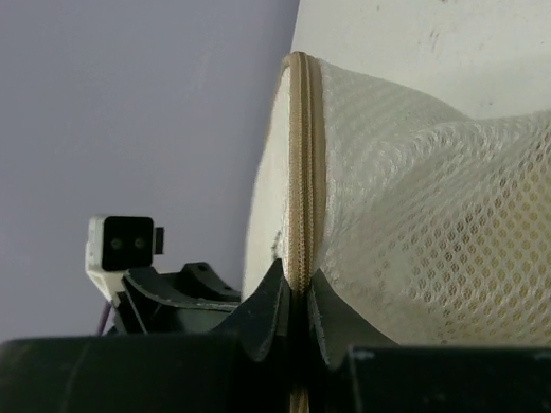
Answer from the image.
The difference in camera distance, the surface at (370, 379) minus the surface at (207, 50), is -61.6 cm.
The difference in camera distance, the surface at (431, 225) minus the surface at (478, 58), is -16.4 cm.
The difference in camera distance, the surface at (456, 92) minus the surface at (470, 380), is 33.2 cm.
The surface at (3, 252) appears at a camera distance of 56.1 cm.
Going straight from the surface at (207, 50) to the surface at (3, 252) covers 40.1 cm.
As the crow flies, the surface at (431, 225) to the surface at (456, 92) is 22.9 cm.
